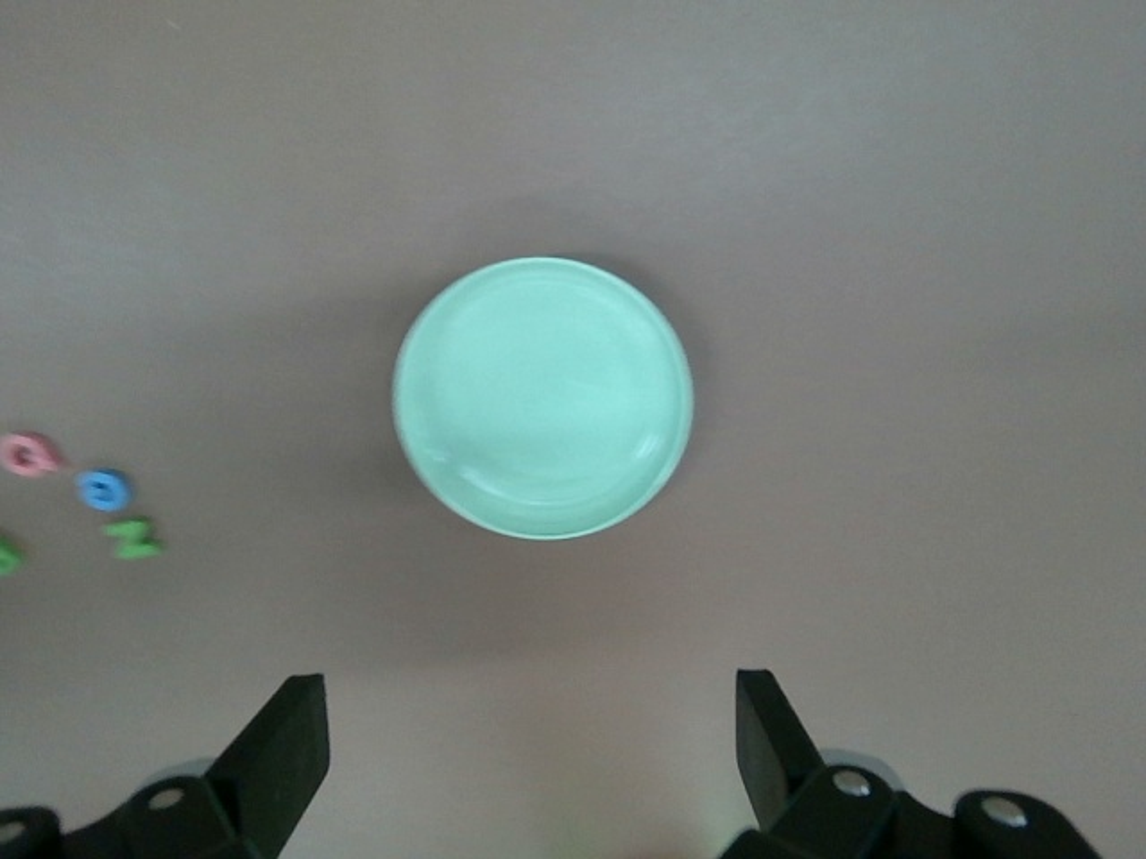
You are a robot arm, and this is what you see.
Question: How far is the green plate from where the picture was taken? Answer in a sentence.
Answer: It's roughly 48.5 cm from the lens.

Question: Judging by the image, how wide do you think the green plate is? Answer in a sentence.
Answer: It's about 20.0 cm across.

